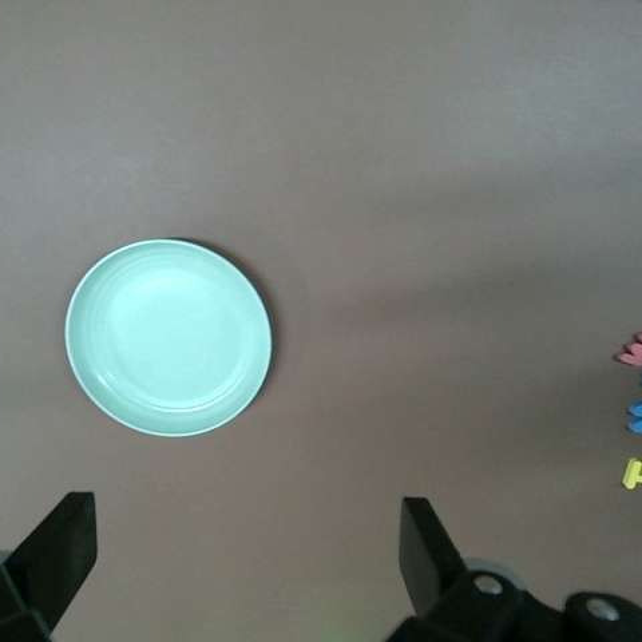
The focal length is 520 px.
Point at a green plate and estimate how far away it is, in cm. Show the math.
Position in the image: (169, 337)
Edges: (66, 337), (270, 337)
Apparent span = 270 - 66 = 204 px
Real span: about 20.0 cm
Distance from the camera = focal length * real span / apparent span = 520 * 20.0 / 204 = 51.0 cm
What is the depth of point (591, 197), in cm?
48.9
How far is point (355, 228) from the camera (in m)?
0.498
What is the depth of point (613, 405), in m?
0.545
